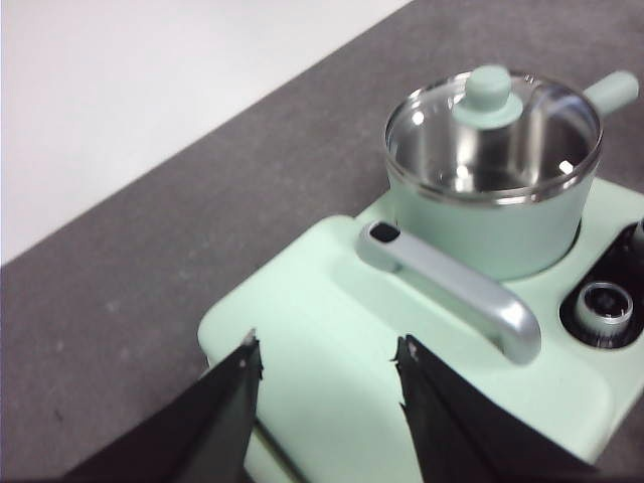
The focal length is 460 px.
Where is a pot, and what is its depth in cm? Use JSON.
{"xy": [497, 193], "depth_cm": 30.1}
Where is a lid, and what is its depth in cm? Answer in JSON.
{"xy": [468, 123], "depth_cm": 33.2}
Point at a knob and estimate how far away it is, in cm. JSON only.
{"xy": [605, 306], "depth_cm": 30.9}
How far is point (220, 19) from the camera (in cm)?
65.3
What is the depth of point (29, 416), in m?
0.433
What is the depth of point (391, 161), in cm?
34.9
